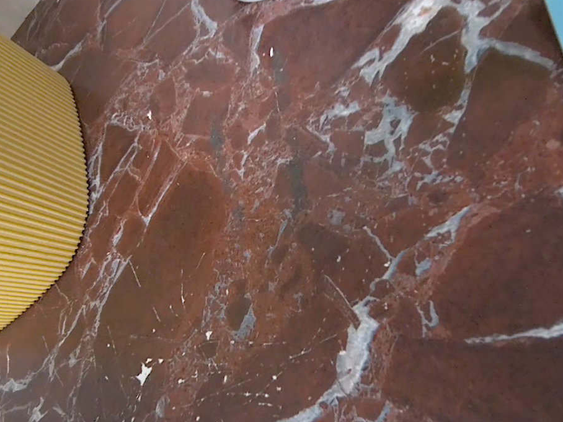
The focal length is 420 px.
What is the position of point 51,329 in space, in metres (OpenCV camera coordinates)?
(-0.166, 0.081, 0.297)

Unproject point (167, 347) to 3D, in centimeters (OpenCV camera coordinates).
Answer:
(-6.7, 7.5, 23.9)

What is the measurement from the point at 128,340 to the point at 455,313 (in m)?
0.191

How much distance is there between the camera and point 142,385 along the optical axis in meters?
0.241

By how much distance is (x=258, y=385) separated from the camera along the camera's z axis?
8.01 inches

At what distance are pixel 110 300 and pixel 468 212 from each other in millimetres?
223

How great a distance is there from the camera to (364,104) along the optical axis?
0.216 metres

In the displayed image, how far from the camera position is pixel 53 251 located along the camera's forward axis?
0.289 m

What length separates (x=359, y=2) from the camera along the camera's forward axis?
0.770 feet

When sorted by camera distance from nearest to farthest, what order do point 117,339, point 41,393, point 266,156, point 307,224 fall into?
point 307,224, point 266,156, point 117,339, point 41,393

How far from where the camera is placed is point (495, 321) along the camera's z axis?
0.160 m

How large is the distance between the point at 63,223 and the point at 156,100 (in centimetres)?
10.3

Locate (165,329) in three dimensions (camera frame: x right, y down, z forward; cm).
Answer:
(-6.9, 6.6, 24.3)

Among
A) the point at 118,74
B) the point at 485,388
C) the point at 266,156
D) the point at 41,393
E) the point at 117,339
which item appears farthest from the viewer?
the point at 118,74

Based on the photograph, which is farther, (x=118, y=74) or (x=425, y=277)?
(x=118, y=74)

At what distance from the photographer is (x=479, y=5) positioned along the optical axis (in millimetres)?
200

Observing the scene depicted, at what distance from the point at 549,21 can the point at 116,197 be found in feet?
0.874

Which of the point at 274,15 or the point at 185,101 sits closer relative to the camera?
the point at 274,15

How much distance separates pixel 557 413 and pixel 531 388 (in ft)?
0.033

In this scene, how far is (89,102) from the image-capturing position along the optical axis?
1.139ft

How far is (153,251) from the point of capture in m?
0.265

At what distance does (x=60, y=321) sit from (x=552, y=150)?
1.015 ft

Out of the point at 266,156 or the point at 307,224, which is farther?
the point at 266,156
